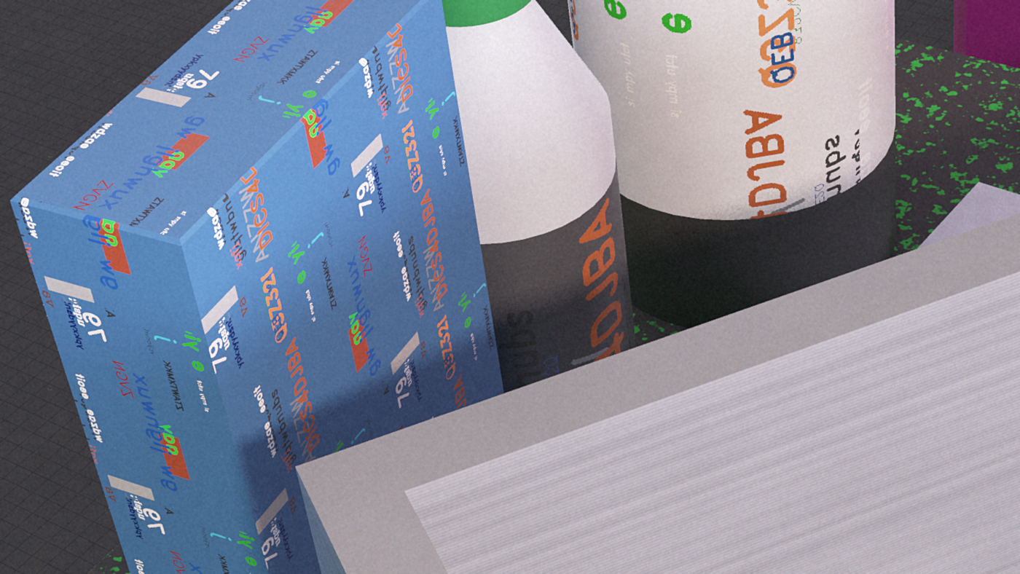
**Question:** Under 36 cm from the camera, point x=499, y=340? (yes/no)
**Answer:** No.

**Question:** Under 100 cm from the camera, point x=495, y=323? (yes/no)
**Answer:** Yes.

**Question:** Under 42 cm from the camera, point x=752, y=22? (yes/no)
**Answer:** No.

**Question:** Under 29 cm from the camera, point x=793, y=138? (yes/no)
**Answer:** No.

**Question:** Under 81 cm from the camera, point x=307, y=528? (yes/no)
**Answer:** Yes.

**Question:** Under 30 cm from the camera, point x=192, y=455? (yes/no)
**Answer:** No.

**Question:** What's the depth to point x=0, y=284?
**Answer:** 224.6 cm.

